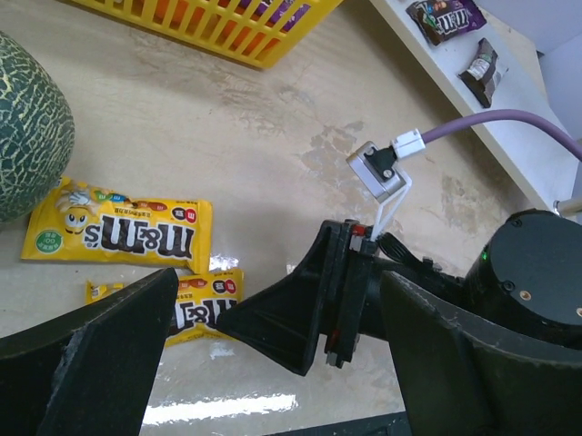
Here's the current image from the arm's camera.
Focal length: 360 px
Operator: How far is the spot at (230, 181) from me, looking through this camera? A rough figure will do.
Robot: around 34 centimetres
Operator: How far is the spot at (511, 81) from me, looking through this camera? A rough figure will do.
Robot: around 54 centimetres
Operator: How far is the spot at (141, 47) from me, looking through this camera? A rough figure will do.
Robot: around 33 centimetres
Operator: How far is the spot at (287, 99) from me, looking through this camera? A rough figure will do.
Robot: around 40 centimetres
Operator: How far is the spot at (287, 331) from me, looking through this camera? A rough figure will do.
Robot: around 24 centimetres
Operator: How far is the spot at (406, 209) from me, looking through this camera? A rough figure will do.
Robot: around 45 centimetres
